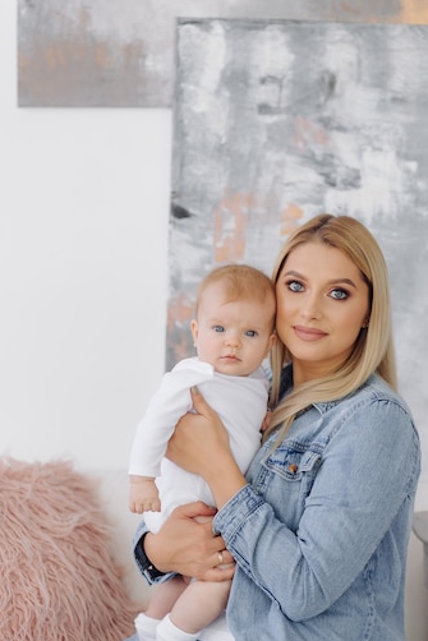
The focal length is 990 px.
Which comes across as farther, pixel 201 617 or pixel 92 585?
pixel 92 585

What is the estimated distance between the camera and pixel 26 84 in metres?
2.78

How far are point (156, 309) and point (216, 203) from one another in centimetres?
35

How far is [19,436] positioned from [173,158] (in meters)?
0.92

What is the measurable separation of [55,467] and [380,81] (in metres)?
1.33

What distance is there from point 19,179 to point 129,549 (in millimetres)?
1112

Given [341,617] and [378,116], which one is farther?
[378,116]

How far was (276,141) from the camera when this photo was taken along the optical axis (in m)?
2.70

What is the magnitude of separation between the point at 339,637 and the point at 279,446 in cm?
35

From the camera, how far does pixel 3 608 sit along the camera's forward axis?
2.16m

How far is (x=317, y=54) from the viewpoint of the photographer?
2.66m

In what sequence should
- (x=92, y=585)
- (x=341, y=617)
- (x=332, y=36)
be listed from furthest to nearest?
(x=332, y=36)
(x=92, y=585)
(x=341, y=617)

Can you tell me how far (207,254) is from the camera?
2743mm

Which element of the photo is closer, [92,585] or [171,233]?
[92,585]

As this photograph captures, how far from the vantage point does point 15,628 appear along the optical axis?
2150 millimetres

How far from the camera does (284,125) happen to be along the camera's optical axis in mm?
2691

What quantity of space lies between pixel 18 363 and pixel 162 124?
80cm

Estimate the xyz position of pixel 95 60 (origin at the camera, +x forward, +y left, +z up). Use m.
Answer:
(2.74, 0.33, 0.72)

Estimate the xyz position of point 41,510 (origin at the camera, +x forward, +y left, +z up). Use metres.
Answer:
(2.31, 0.40, -0.44)

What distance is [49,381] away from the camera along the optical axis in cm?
286

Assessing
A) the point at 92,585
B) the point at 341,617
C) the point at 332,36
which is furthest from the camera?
the point at 332,36

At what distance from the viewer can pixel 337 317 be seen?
5.90 ft

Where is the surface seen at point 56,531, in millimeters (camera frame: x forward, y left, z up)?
(2282, 364, -490)
